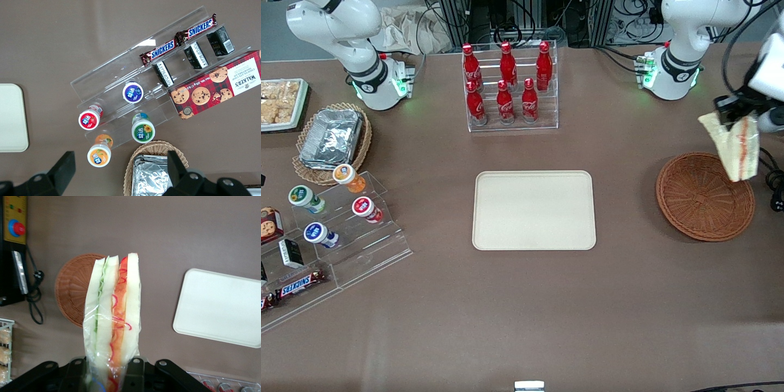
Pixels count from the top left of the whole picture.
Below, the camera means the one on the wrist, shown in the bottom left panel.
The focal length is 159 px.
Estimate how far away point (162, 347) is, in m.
0.678
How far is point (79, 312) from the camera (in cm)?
65.2
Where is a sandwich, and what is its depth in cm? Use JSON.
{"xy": [112, 318], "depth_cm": 14.8}
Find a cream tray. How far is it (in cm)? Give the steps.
Position in the image: (222, 306)
Opposite edges: (216, 340), (228, 275)
Size in the image = sqrt((228 - 216)^2 + (340 - 275)^2) = 66 px
Actual size: about 26.9 cm
Distance = focal length * actual size / size in the image = 159 * 26.9 / 66 = 64.8 cm
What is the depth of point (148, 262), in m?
0.620
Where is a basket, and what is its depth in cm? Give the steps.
Position in the image: (71, 294)
Opposite edges: (65, 315), (85, 254)
Size in the image = sqrt((85 - 65)^2 + (315 - 254)^2) = 64 px
Actual size: about 25.4 cm
Distance = focal length * actual size / size in the image = 159 * 25.4 / 64 = 63.1 cm
